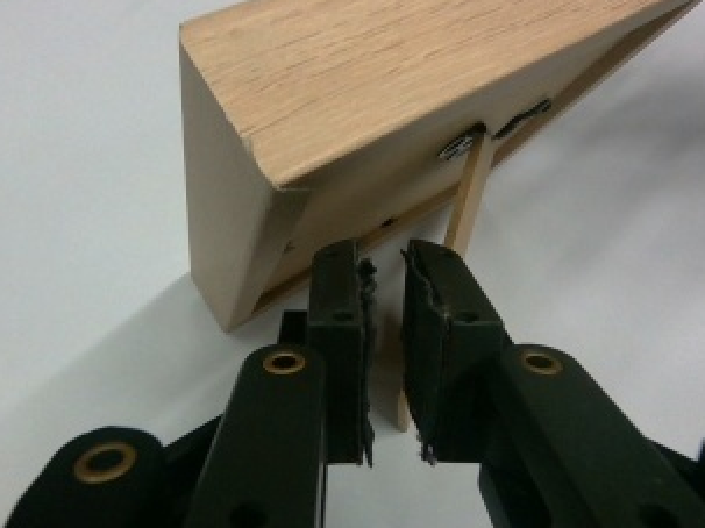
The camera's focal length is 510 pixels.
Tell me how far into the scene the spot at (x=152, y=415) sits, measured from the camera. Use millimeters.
154 mm
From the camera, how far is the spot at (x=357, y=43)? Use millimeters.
75 mm
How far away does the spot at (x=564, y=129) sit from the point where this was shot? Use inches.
9.6 in
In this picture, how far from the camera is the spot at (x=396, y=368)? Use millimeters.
168 mm
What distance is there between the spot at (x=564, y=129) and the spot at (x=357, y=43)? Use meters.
0.198 m
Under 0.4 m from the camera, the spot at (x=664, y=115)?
yep
